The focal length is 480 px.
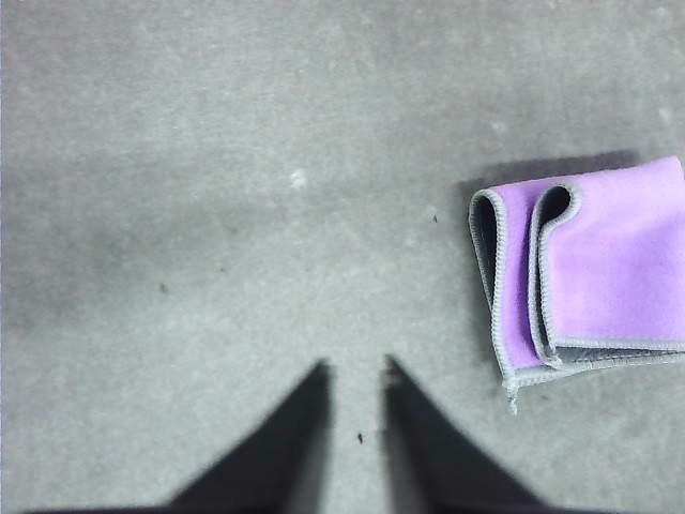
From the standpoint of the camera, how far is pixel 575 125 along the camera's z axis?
30.9 cm

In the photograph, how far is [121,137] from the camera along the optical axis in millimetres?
235

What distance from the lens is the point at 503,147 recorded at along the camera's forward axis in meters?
0.293

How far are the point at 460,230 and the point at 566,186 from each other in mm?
61

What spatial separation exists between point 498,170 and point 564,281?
2.95 inches

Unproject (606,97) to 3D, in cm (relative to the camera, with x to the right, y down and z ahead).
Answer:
(16.2, -10.3, 31.7)

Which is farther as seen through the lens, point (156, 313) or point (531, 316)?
point (531, 316)

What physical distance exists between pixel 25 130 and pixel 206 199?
85 millimetres

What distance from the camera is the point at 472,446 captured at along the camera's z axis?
0.279 feet

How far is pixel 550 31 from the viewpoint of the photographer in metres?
0.309

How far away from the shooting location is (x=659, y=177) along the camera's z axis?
11.87 inches

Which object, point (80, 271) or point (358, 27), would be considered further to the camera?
point (358, 27)

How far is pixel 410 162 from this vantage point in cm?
27.6

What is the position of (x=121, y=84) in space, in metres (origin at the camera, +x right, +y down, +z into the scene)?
(-0.114, -0.083, 0.237)

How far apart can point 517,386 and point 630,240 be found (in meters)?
0.115

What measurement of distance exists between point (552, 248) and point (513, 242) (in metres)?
0.030

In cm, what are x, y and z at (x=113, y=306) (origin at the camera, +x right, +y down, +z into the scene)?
(-11.3, 2.4, 22.8)

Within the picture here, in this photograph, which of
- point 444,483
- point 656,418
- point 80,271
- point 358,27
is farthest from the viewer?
point 656,418

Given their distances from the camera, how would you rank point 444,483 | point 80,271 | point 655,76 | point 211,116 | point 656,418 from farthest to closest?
1. point 655,76
2. point 656,418
3. point 211,116
4. point 80,271
5. point 444,483

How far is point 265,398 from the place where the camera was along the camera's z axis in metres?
0.243

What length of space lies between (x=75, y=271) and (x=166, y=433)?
0.282ft

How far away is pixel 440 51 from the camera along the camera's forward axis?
287mm

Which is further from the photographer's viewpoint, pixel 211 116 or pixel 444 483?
pixel 211 116
